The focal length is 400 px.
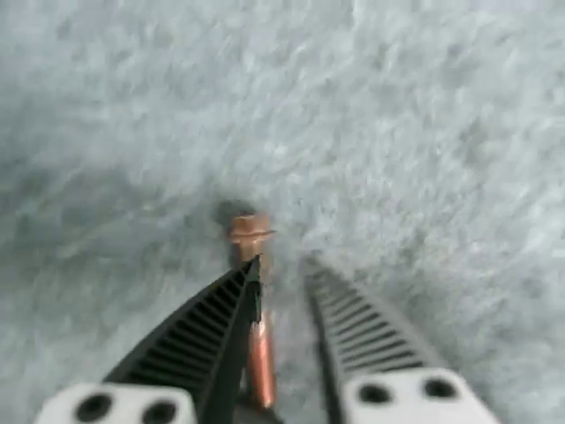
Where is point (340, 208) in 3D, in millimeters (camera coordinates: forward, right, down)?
(164, 24, -1)

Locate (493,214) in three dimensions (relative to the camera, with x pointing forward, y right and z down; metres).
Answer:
(0.171, 0.091, 0.001)

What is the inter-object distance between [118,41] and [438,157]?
0.139 meters

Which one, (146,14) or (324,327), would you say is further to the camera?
(146,14)

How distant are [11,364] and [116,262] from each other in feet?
0.176

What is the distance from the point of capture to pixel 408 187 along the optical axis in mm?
168

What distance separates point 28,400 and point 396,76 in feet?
0.637

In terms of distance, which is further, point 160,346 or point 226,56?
point 226,56

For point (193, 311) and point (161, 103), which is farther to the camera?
point (161, 103)

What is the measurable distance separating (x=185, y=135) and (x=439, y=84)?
4.30 inches

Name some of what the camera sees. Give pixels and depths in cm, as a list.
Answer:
- copper bolt (252, 237): 15.2 cm

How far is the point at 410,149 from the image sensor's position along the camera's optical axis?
169 mm

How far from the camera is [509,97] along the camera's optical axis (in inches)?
6.88

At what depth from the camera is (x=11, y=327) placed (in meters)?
0.150

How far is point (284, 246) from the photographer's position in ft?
0.530

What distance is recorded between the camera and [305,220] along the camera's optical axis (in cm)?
16.3

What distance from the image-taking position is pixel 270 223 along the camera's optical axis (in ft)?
0.529

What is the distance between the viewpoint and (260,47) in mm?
165
